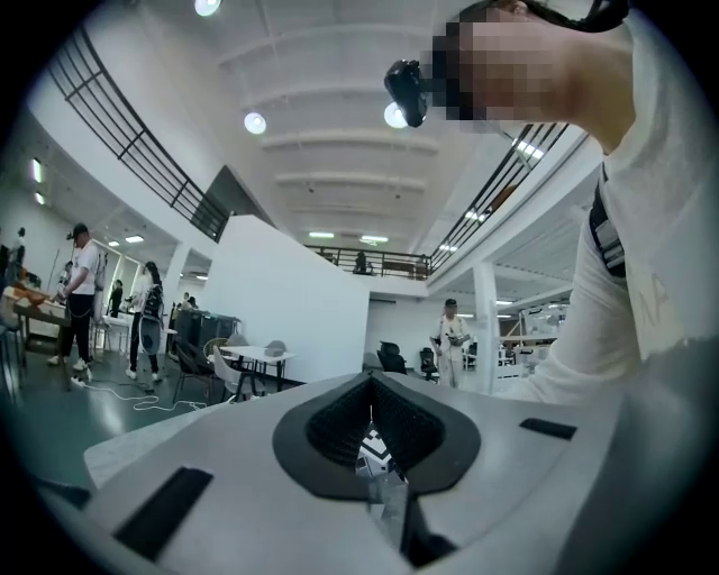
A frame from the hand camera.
real distance the point at <302, 354> to the point at <307, 211>:
5.43 metres.
the point at <244, 299> range from camera:
3.22 metres.
far object the point at <307, 211> vs the point at <237, 208>:
The point at <307, 211>.
depth of the point at <235, 384>:
1.25 metres.
which farther the point at <247, 343> vs the point at <219, 336>:
The point at <247, 343>.
the point at <302, 354> depth estimate:
3.05 metres.
